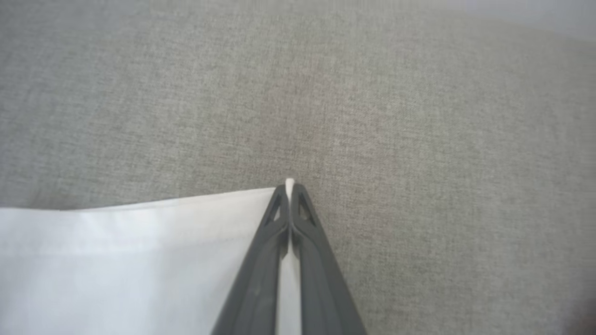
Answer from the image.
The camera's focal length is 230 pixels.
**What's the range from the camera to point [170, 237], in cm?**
I'd say 9.5 cm.

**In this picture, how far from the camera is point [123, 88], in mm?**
It's roughly 107 mm from the lens.

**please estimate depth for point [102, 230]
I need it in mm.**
Close to 94 mm.

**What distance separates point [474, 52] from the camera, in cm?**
Somewhere near 13.3 cm.

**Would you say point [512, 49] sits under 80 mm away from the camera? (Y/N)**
N.

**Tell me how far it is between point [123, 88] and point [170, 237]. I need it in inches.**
Approximately 3.0 in.

